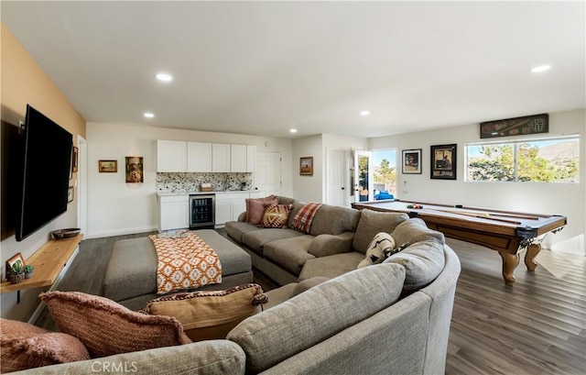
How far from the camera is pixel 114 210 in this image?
5578mm

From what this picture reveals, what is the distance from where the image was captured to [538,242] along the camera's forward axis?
334 centimetres

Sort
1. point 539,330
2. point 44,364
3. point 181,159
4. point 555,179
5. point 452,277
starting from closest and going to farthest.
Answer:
1. point 44,364
2. point 452,277
3. point 539,330
4. point 555,179
5. point 181,159

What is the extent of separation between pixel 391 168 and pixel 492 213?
3597 mm

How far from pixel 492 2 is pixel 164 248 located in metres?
3.26

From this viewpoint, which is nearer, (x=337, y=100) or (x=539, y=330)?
(x=539, y=330)

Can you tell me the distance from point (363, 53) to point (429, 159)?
479 centimetres

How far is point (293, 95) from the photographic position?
358 centimetres

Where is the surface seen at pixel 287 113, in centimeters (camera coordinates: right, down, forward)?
(-10, -127, 458)

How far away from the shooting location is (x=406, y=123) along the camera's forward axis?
5473 millimetres

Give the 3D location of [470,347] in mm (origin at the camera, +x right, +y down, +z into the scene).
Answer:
(1298, 1174, 1957)

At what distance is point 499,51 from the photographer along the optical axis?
230 cm

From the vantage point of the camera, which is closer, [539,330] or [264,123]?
[539,330]

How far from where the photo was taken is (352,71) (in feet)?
8.93

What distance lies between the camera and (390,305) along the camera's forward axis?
1.17 meters

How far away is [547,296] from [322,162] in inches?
193

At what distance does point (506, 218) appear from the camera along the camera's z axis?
11.3ft

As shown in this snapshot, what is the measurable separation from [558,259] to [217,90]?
5394mm

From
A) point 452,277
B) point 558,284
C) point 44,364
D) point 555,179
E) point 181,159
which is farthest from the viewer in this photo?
point 181,159

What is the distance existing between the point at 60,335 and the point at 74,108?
15.4ft

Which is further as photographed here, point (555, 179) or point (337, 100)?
point (555, 179)

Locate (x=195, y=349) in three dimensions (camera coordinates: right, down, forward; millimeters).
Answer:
(-251, 417, 687)

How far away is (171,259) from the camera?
2420 millimetres
